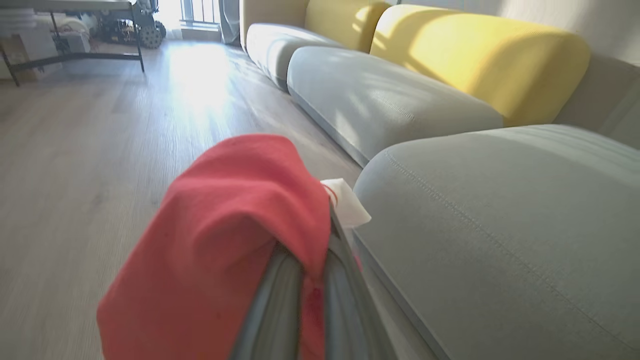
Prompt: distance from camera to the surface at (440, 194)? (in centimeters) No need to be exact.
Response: around 44 centimeters

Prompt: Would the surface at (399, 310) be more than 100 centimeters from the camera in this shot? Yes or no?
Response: no

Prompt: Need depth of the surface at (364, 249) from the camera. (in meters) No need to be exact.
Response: around 0.61 meters

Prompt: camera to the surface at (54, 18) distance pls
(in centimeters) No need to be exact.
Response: around 182 centimeters

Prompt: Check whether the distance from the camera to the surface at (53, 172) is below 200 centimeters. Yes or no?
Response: yes

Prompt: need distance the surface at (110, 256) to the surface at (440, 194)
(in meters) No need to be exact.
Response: around 0.77 meters

